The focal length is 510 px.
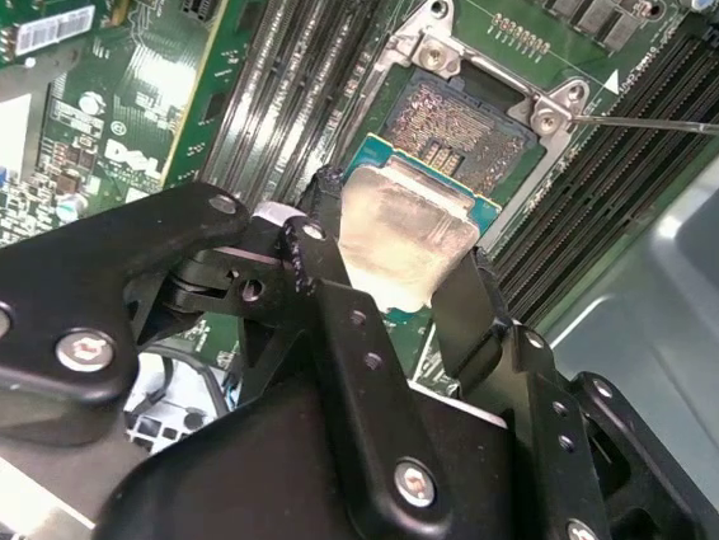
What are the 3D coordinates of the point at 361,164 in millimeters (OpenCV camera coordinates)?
(1, -29, 138)

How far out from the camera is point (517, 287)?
220 mm

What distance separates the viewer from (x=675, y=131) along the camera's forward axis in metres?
0.177

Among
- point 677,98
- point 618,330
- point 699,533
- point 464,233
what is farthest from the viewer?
point 618,330

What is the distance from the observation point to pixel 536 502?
7.1 centimetres

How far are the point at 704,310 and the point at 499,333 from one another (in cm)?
9.5

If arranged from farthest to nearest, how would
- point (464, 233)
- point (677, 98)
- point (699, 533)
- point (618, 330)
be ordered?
point (618, 330), point (677, 98), point (464, 233), point (699, 533)

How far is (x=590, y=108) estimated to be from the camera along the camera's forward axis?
17.6 cm

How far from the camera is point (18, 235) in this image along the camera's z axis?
211 millimetres

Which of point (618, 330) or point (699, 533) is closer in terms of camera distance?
point (699, 533)

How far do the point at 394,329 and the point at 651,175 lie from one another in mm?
124

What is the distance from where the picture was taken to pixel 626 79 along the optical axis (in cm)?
17.0

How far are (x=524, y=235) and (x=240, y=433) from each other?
0.537 ft

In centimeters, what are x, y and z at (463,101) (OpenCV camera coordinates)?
(3.5, -5.8, 17.2)

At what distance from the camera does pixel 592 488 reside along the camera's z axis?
7.8 centimetres

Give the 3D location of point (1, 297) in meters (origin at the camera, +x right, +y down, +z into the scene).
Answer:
(-0.043, 0.003, 0.061)

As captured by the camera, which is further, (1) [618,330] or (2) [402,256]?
(1) [618,330]

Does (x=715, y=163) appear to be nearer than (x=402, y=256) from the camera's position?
No

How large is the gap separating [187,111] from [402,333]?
13.9cm

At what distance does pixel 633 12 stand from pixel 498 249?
0.095m

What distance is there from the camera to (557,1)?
6.02 inches

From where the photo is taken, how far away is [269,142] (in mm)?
183
